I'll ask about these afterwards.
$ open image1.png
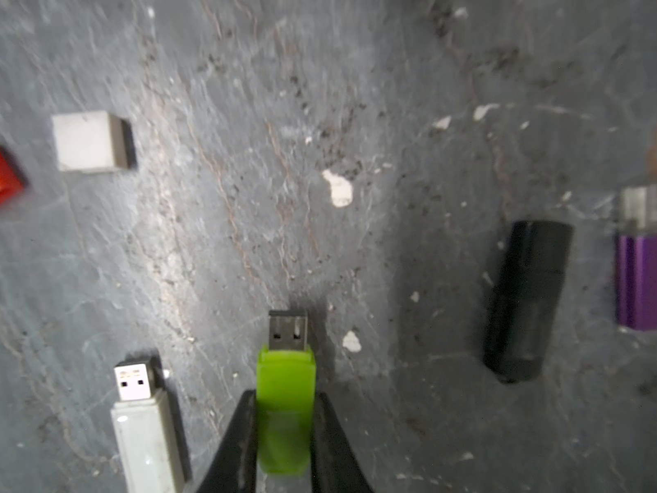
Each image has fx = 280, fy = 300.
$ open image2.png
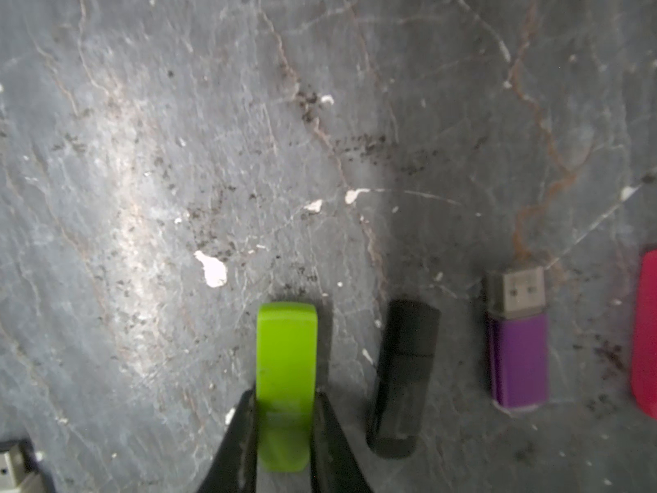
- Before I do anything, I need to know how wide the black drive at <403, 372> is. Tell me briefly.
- Roughly 0.017 metres.
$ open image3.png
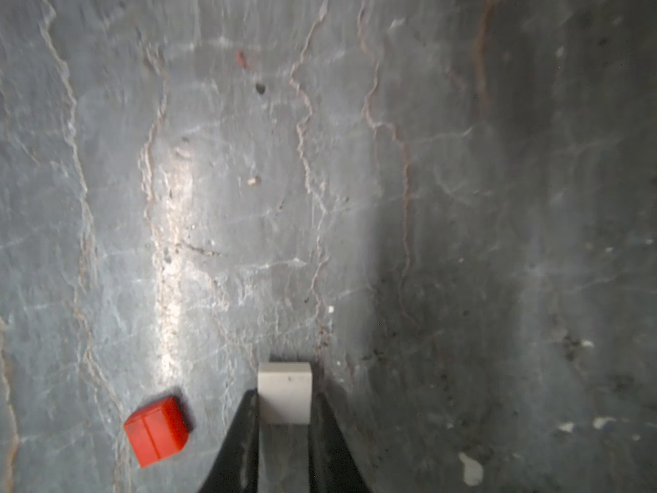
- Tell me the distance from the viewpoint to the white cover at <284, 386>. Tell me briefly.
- Looks like 0.091 metres.
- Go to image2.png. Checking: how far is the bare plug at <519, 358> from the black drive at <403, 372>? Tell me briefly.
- approx 0.040 metres
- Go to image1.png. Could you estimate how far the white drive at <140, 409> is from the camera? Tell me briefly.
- Maybe 0.102 metres.
